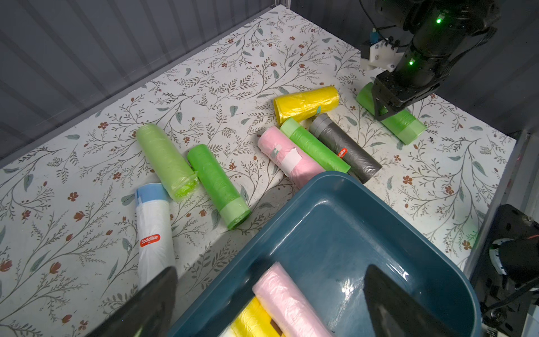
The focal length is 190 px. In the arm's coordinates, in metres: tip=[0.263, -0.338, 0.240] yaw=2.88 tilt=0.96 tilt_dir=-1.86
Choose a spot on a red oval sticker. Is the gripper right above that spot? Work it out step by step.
Red oval sticker: at (149, 241)
Where the gripper would land: (265, 275)
Error right in the image: about -0.165 m
Error up in the image: about 0.041 m
Image right, in the arm's axes = (cos(yaw), sin(yaw)) = (cos(2.88), sin(2.88)) = (-0.966, 0.259)
Image up, in the arm's axes = (-sin(yaw), cos(yaw)) = (-0.259, -0.966)
Move = error right * image right + error up * image up = -0.165 * (-0.966, 0.259) + 0.041 * (-0.259, -0.966) = (0.149, -0.082) m
Target = tip + move = (0.263, -0.338) + (0.149, -0.082) = (0.412, -0.420) m
Length of the move = sqrt(0.149^2 + (-0.082)^2) = 0.170 m
Lined up (within 0.02 m)? 0.170 >= 0.02, so no
